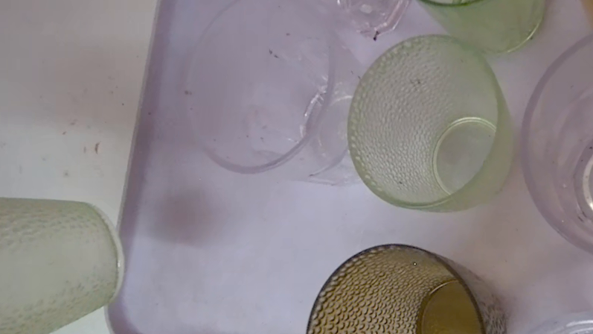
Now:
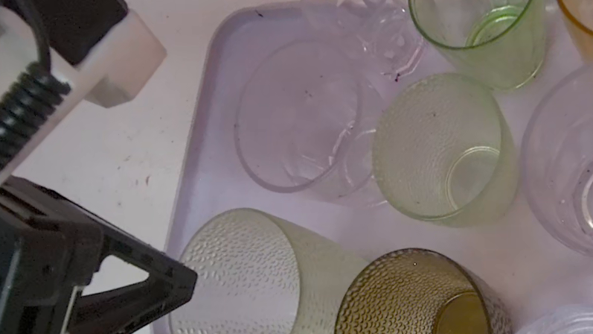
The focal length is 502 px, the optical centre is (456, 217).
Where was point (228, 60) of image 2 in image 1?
[182, 11]
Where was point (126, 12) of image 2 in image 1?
moved
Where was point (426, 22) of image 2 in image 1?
out of view
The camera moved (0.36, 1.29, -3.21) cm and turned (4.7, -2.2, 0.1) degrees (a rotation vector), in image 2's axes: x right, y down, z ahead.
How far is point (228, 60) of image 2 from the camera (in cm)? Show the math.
In image 1: (182, 11)
Lens distortion: small, but non-square pixels can throw off triangulation
Estimated depth ≈ 42.5 cm
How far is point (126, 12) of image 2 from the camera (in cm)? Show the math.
In image 1: it moved, so can't triangulate
Estimated depth ≈ 18.4 cm
